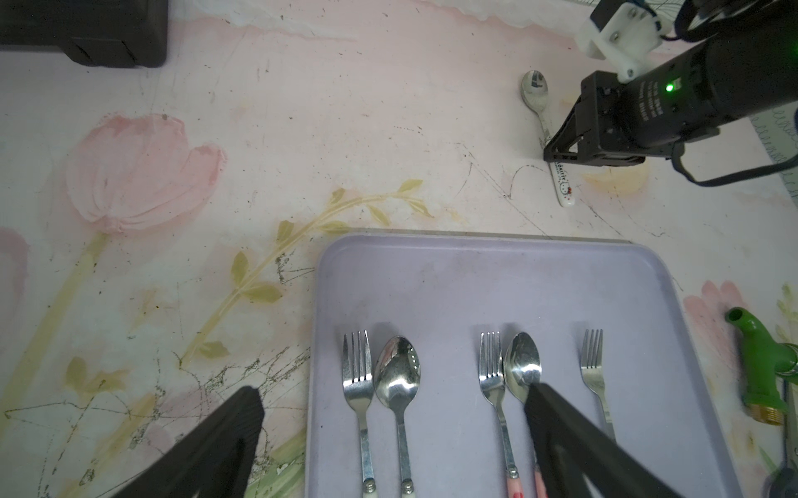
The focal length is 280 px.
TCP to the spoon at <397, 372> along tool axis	8.6 cm
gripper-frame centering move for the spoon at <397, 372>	0.2 cm right, 9.0 cm down
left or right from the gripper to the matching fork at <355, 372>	left
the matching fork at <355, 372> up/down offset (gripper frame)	9.7 cm down
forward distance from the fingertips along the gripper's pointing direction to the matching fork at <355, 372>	9.2 cm
